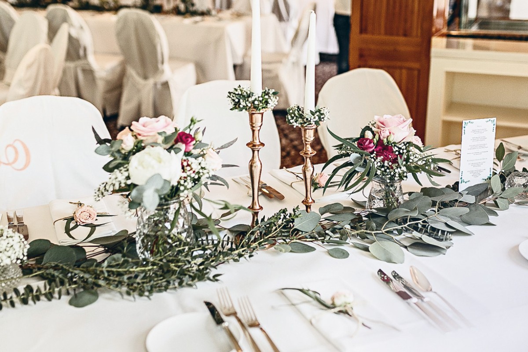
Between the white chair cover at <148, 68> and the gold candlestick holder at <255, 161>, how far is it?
2.99 meters
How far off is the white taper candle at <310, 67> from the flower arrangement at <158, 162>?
0.41 meters
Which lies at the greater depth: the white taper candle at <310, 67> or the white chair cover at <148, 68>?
The white chair cover
